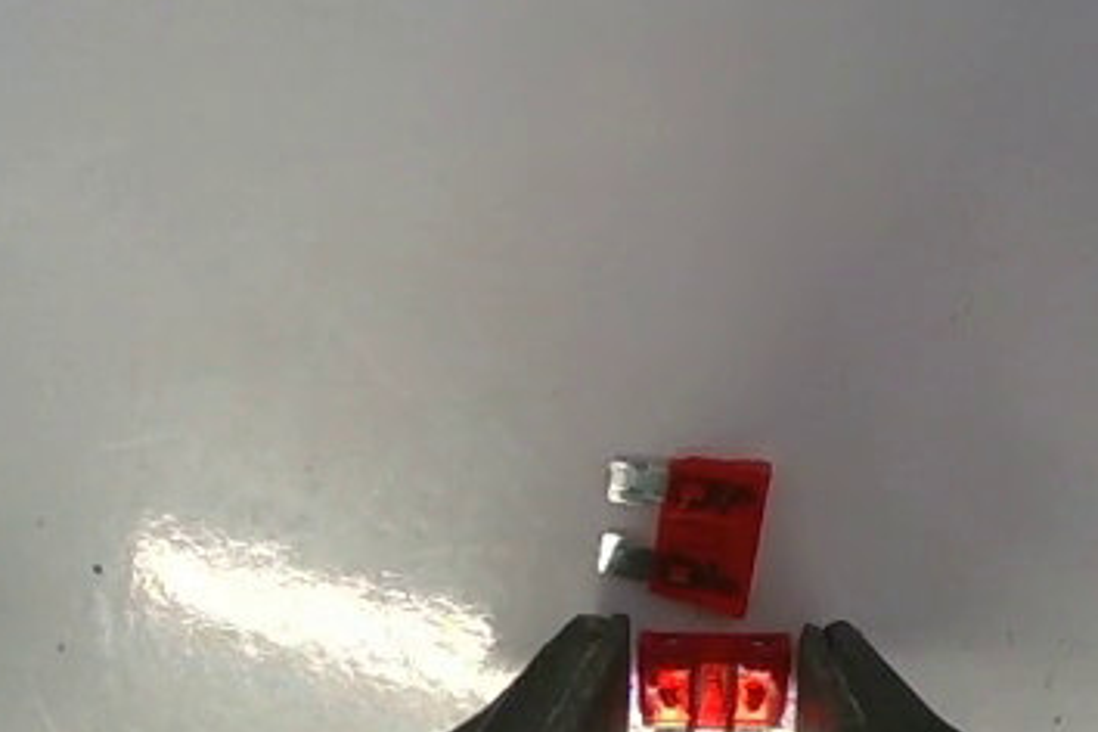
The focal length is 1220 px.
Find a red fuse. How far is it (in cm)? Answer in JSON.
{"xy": [708, 504], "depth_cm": 14.3}
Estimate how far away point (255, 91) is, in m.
0.127
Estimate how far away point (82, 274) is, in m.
0.133
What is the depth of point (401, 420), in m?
0.140
